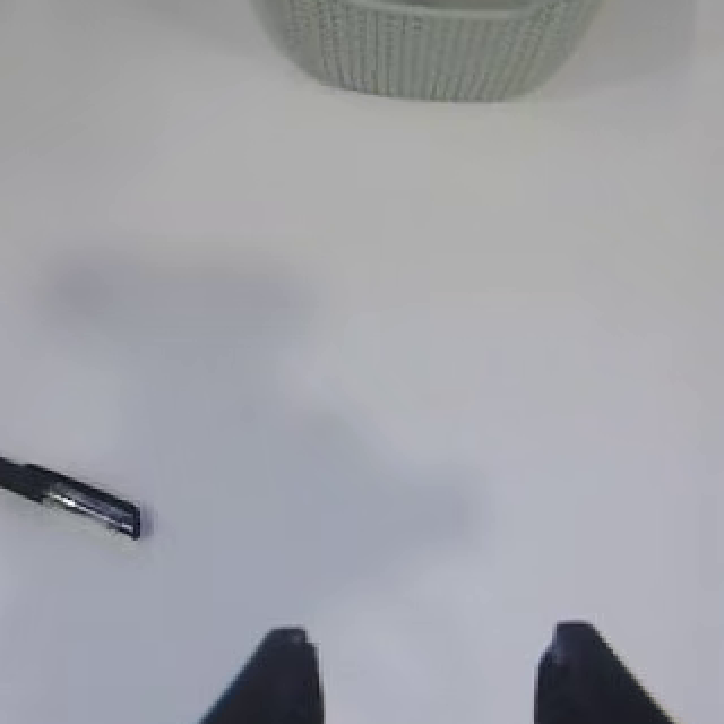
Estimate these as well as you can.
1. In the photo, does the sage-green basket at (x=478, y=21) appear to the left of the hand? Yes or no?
no
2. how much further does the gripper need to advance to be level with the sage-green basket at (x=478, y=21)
about 345 mm
